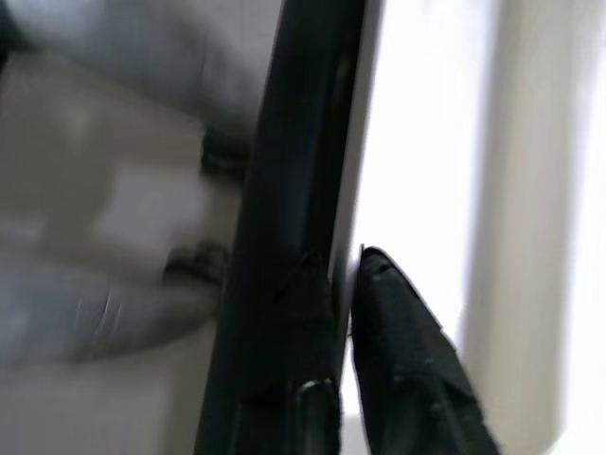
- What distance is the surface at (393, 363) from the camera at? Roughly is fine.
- 6 centimeters.
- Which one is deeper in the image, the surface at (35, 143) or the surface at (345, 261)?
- The surface at (35, 143).
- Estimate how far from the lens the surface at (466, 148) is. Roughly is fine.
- 16 centimeters.
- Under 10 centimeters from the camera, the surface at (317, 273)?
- Yes.
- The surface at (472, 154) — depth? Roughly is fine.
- 16 centimeters.
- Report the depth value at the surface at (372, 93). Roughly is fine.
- 9 centimeters.
